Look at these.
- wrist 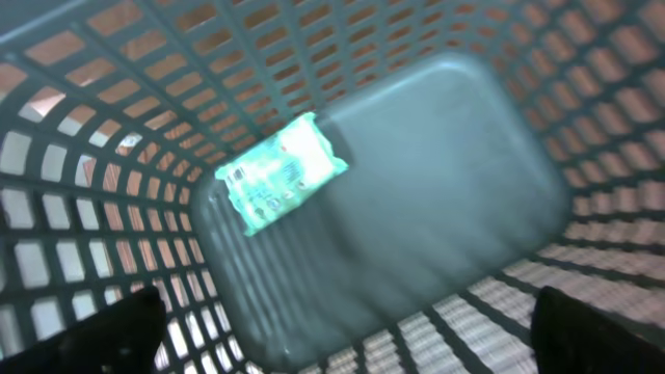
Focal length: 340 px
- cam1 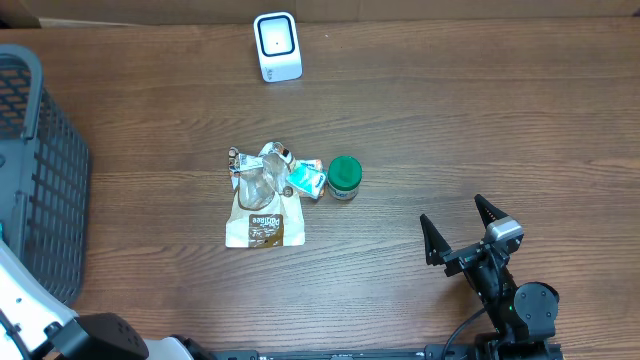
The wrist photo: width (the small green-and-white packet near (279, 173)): 7.8cm.
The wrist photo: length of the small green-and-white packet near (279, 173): 12.3cm.
